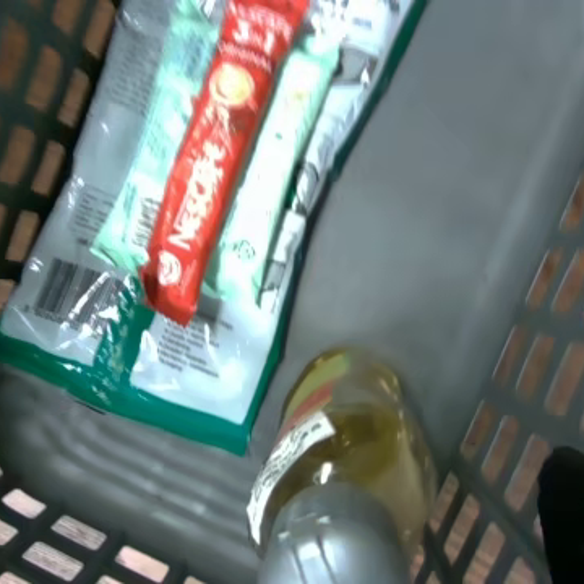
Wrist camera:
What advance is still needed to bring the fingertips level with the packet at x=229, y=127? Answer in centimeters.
16.0 cm
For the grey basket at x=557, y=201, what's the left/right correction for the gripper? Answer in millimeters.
128 mm to the right
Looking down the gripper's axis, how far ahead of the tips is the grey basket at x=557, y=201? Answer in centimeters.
15.6 cm
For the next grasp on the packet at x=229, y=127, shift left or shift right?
Left
